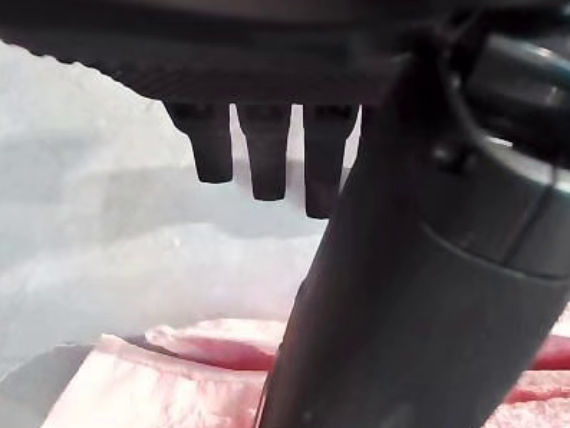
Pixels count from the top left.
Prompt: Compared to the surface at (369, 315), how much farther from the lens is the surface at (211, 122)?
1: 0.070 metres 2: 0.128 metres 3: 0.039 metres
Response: 1

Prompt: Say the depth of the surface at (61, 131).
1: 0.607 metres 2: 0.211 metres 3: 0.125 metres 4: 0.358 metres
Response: 2

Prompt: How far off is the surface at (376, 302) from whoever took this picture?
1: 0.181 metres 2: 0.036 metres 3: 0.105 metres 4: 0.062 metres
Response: 4

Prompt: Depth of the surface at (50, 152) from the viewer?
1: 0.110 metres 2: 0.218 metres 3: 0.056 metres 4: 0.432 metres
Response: 2

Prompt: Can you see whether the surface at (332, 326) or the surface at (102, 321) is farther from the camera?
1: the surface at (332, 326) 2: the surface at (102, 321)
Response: 2

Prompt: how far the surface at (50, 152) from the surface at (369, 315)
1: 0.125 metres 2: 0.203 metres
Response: 2

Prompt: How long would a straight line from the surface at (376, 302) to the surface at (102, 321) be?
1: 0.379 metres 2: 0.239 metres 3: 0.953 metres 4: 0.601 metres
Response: 2

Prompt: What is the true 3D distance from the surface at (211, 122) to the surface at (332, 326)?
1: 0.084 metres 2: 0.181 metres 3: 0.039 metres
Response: 1

